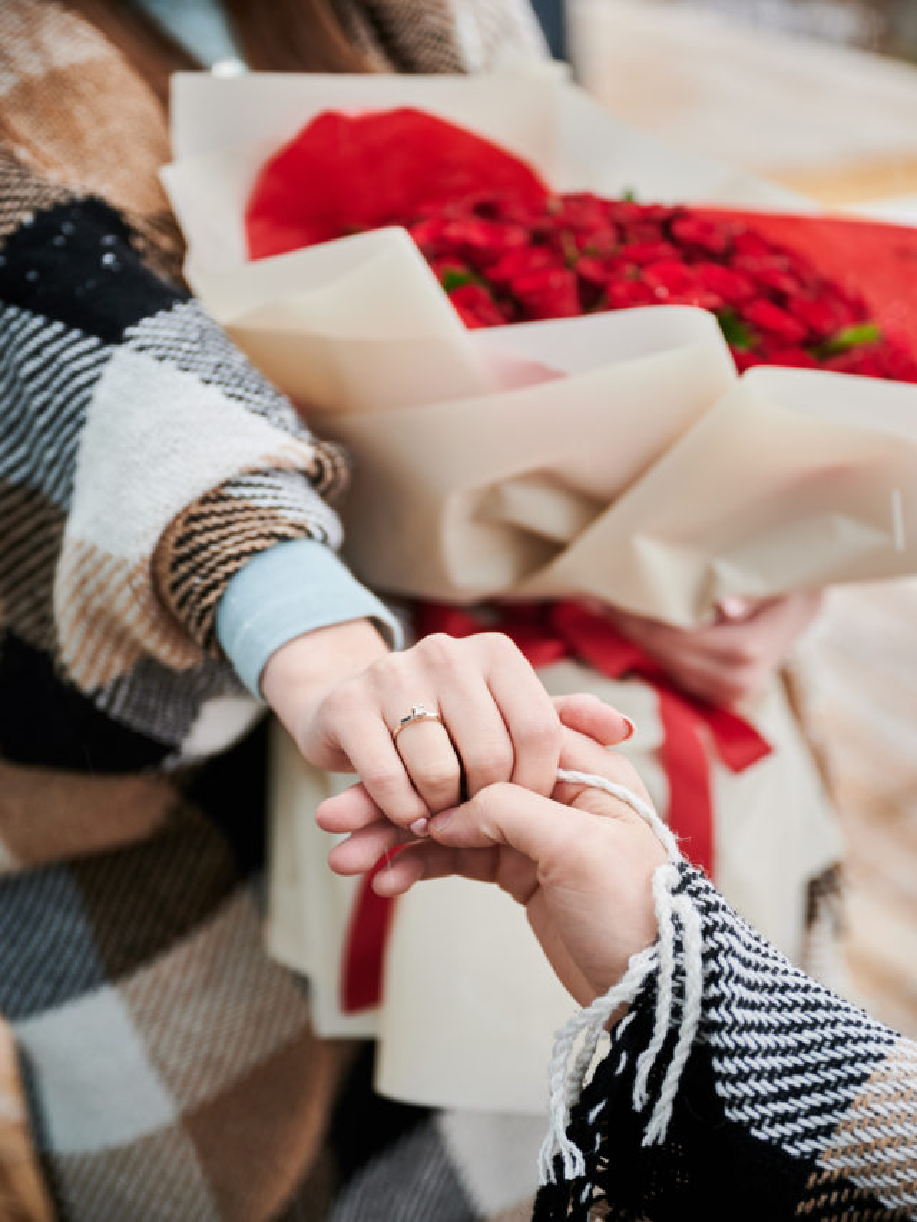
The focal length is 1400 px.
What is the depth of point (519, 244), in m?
0.61
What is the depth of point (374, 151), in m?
0.65
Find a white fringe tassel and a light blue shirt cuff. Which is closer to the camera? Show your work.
White fringe tassel: at (628, 994), depth ≈ 42.3 cm
Light blue shirt cuff: at (291, 605), depth ≈ 51.0 cm
Comparison: 42.3 < 51.0
Closer to the camera: white fringe tassel
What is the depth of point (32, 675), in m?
0.60
